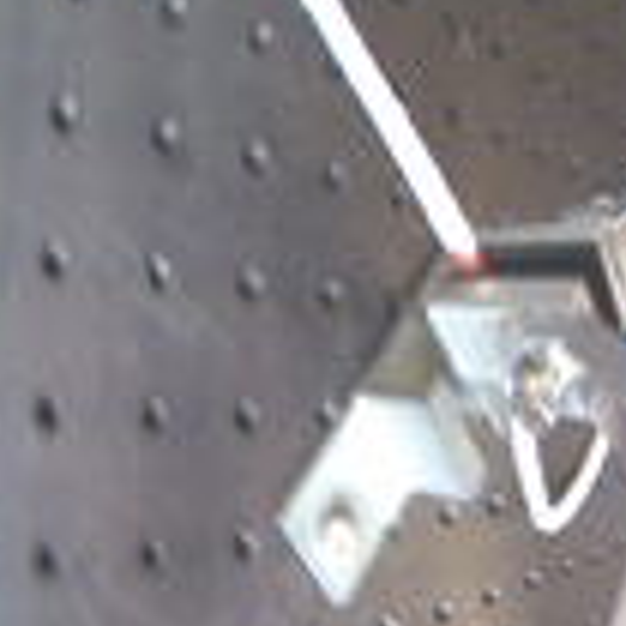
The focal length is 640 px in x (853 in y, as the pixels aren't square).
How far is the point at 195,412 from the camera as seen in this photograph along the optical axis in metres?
0.15

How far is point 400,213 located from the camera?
0.19 m

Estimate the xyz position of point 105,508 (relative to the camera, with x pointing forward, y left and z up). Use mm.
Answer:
(135, 46, -32)

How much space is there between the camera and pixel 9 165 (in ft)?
0.41

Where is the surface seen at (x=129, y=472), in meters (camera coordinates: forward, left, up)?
(0.138, 0.041, -0.027)

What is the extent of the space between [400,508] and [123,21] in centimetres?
12.5

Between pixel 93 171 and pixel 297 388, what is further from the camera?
pixel 297 388

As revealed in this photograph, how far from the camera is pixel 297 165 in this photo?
0.17m

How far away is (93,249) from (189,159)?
0.094 ft

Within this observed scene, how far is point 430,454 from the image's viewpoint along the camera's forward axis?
163 millimetres

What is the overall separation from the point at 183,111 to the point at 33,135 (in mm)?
36

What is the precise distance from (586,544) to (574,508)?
0.066 feet

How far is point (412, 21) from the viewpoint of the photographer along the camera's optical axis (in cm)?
19.2

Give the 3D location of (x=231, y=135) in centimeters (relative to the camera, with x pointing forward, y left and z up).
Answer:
(15.4, 2.0, 3.3)

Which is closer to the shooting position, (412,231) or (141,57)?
(141,57)

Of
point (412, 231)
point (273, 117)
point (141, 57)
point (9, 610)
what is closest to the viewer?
point (9, 610)

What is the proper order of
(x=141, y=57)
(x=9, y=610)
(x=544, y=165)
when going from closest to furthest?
(x=9, y=610)
(x=141, y=57)
(x=544, y=165)

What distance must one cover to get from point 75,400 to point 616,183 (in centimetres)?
23.7

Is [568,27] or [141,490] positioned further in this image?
[568,27]

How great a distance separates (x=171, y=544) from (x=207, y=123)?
2.97 inches

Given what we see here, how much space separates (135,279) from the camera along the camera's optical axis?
5.51 inches

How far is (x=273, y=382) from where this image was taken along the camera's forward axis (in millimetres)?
160

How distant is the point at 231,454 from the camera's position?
0.501ft
